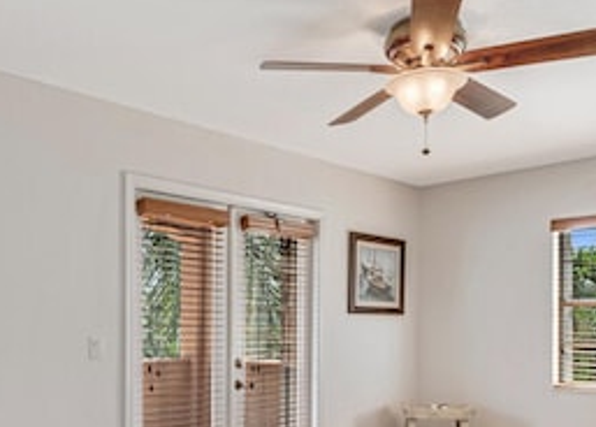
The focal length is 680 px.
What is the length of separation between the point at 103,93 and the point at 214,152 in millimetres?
852

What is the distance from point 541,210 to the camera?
5383mm

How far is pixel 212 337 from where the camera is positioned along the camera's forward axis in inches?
162

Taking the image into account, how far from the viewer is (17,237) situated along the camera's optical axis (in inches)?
125

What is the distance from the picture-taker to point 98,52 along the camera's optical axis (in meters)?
3.12

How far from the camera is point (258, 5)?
2.76 metres

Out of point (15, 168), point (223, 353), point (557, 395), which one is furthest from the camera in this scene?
point (557, 395)

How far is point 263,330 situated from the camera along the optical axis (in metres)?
4.51

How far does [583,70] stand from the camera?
11.7 feet

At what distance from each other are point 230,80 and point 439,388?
3.39m

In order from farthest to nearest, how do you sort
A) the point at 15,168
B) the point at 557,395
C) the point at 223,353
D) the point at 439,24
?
the point at 557,395, the point at 223,353, the point at 15,168, the point at 439,24

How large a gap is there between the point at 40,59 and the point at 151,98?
0.68 meters

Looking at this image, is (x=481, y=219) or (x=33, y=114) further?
(x=481, y=219)

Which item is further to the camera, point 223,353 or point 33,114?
point 223,353

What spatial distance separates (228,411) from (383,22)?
2446 millimetres

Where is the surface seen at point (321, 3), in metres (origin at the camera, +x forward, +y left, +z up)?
(2.75, -0.07, 0.76)

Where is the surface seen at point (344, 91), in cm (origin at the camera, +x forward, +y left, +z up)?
(372, -22, 60)

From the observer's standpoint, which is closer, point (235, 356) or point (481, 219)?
point (235, 356)

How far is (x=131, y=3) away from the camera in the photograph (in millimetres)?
2715

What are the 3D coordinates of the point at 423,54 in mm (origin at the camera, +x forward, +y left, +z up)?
(2754, -452, 567)

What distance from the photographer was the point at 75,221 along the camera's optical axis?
11.3 feet

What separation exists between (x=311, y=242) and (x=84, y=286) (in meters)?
1.94

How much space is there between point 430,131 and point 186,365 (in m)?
2.09
